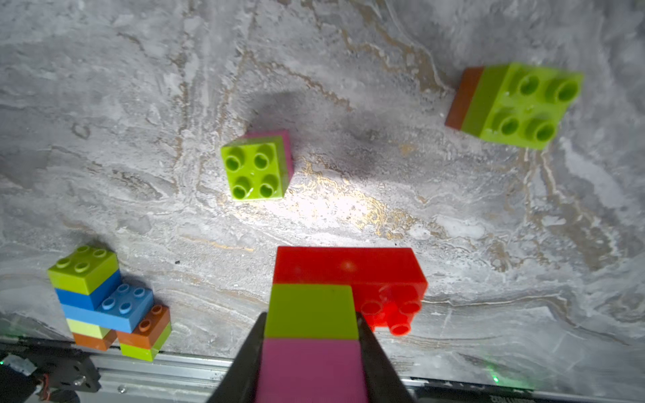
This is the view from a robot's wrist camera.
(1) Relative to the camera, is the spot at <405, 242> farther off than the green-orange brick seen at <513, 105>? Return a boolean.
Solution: true
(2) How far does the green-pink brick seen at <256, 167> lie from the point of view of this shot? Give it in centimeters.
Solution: around 12.3 cm
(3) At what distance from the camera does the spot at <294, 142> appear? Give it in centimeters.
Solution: around 15.7 cm
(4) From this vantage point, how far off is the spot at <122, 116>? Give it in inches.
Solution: around 6.3 in
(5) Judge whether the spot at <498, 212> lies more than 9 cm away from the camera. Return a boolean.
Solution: true
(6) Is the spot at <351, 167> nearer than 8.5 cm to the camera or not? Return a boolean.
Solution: false
